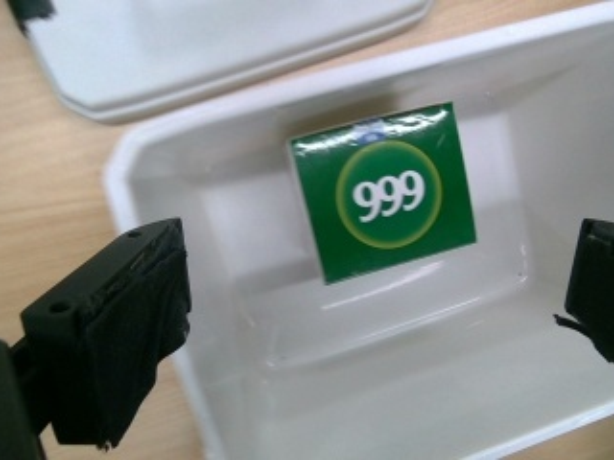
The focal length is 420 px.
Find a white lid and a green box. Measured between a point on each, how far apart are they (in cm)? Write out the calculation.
White lid: at (139, 56), depth ~ 23.6 cm
Green box: at (378, 165), depth ~ 20.8 cm
Difference in the image plane ~ 14.9 cm
Depth difference = 23.6 - 20.8 = 2.8 cm
Straight-line distance = sqrt(difference in the image plane**2 + depth difference**2) = sqrt(14.9**2 + 2.8**2) = 15.2 cm
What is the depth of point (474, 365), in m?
0.267
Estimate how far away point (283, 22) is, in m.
0.245
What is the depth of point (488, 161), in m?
0.300
